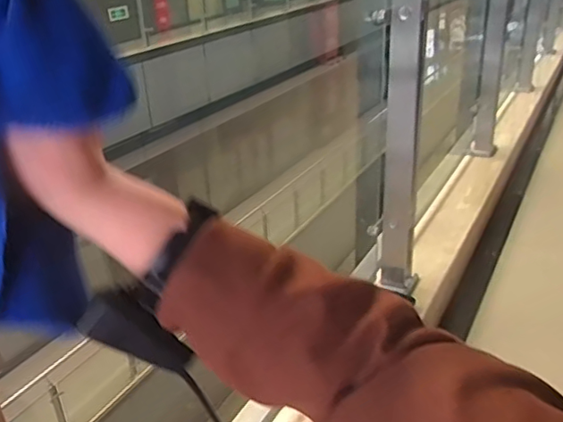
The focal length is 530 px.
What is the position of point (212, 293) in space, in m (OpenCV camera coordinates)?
(-0.040, 0.046, 0.295)

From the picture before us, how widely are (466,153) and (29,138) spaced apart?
2067 millimetres

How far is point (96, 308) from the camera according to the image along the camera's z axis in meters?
0.296

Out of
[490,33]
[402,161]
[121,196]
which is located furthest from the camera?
[490,33]

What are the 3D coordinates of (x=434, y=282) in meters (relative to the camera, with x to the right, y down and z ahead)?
(0.375, 0.180, 1.393)

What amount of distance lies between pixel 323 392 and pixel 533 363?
5.472ft

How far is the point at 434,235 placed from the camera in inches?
63.32

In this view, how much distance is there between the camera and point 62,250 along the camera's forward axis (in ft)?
1.025

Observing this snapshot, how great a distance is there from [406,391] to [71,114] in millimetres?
223

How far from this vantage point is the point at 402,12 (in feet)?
3.610

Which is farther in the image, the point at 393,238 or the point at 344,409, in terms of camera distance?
the point at 393,238

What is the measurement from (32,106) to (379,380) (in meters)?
0.231

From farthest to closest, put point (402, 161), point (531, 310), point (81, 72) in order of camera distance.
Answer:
point (531, 310) → point (402, 161) → point (81, 72)

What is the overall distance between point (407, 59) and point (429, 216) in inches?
25.69

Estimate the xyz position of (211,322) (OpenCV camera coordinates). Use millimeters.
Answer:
(-41, 63, 298)

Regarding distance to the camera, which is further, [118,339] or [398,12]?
[398,12]

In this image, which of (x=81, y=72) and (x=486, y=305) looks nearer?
(x=81, y=72)

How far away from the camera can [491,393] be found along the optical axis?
0.908 ft

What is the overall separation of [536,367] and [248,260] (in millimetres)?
1703

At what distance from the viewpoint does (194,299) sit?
0.296 m

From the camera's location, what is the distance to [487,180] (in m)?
1.998

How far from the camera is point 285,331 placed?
0.296m

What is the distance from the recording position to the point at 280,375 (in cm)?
30.4
